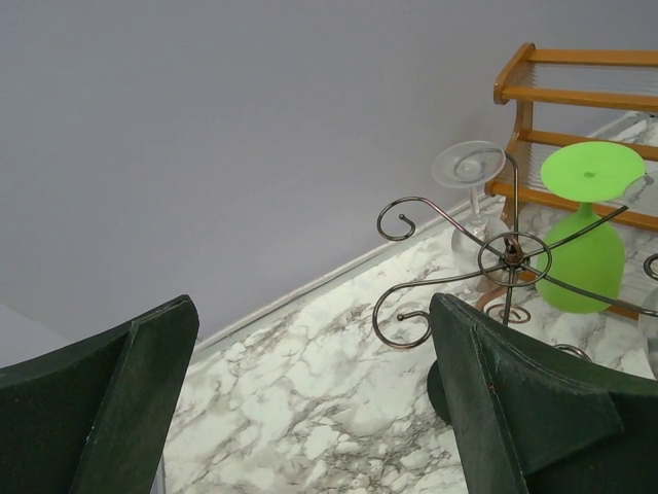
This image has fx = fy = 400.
Q1. Determine whether the spot at (490, 46) is positioned farther from the camera than the spot at (600, 180). Write 1 for yes and 0 for no.
A1. 1

Q2. Determine whether the spot at (203, 62) is positioned farther from the camera than the spot at (403, 424). Write 1 for yes and 0 for no.
A2. 0

Q3. Determine whether the spot at (595, 180) is positioned farther from the camera than the spot at (217, 363). Write 1 for yes and 0 for no.
A3. 0

Q4. From this vantage point, how far off is the spot at (377, 111)? No need to be exact. Say it as you would aloud.
A4. sixty-two centimetres

Q5. Find the distance between the spot at (217, 363) and the spot at (600, 180). No need to be exact. Say it as you would aloud.
A5. sixty-eight centimetres

